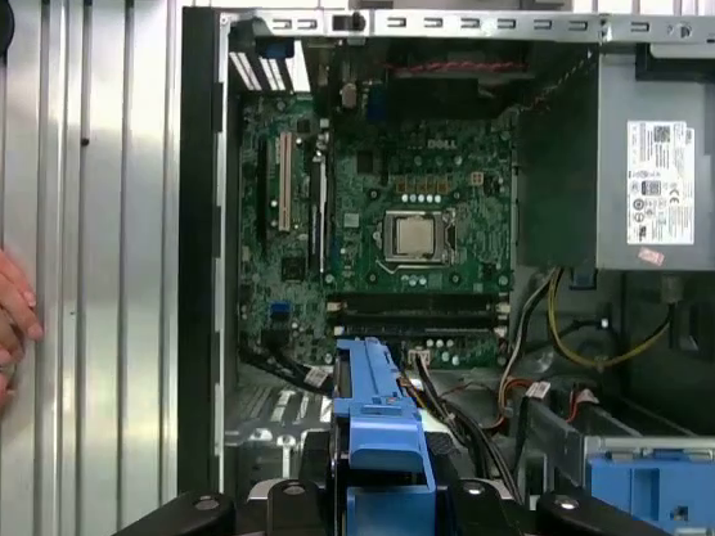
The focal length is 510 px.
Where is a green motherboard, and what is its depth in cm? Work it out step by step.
Position in the image: (372, 211)
Edges: (241, 227), (511, 235)
Span in the image = √((511 − 241)² + (235 − 227)²) = 270 px
True span ≈ 24.6 cm
Distance from the camera = focal length × true span / span in the image = 510 × 24.6 / 270 = 46.5 cm
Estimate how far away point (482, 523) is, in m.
0.101
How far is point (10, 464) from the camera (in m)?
0.482
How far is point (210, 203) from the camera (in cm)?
30.6
